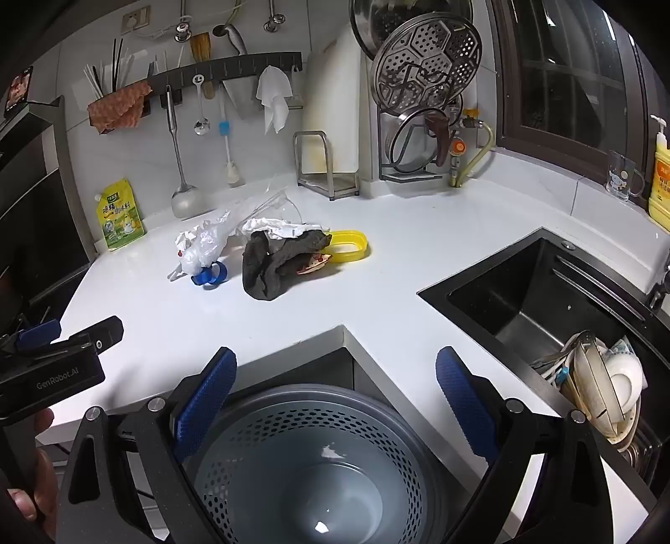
Input: the depth at point (150, 274), in mm?
Output: 378
Input: From point (439, 253), how far is point (150, 274), in mm?
Output: 494
Input: Distance, point (368, 129) to point (369, 69), in mm?
Output: 146
Input: Tell me the distance from the camera to point (377, 116). (in mm)
Output: 485
Input: Are the camera and point (387, 419) less than 100 mm apart? Reply YES or NO.
Output: NO
Input: Is the separation between point (368, 129) and the camera under 1000 mm? Reply YES or NO.
Output: YES
Input: If I'm looking through this camera, how far away is point (439, 253), in mm?
Output: 364
